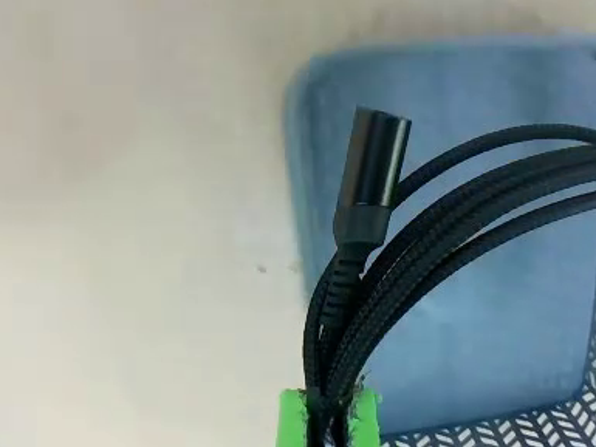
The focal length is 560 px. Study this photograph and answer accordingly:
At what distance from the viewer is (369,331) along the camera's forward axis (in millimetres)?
137

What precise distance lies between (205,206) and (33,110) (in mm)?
129

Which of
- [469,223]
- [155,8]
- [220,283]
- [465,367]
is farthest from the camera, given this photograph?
[465,367]

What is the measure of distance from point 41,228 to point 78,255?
0.032 meters

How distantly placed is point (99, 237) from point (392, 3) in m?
0.236

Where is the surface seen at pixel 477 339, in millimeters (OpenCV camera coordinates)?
(131, 84, 388)

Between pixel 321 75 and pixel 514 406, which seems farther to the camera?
pixel 514 406

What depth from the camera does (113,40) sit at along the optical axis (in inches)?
12.42

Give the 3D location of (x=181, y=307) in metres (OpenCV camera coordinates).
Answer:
(-0.080, 0.056, 0.375)

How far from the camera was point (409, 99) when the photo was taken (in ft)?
1.081

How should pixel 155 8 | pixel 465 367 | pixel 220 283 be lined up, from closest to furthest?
pixel 155 8 < pixel 220 283 < pixel 465 367

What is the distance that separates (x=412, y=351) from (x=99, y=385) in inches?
9.27

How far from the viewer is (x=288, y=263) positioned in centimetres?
36.7

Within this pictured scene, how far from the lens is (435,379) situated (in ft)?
1.306

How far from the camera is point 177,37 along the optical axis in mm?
317

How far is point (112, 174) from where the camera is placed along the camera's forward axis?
34.3 cm

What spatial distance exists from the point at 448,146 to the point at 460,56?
57mm

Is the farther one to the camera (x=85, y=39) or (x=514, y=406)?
(x=514, y=406)

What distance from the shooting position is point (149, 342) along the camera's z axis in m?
0.383

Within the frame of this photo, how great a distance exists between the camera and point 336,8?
31.4cm

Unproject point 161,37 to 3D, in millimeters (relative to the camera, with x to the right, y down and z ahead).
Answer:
(-82, -111, 317)

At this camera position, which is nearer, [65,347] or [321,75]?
[321,75]
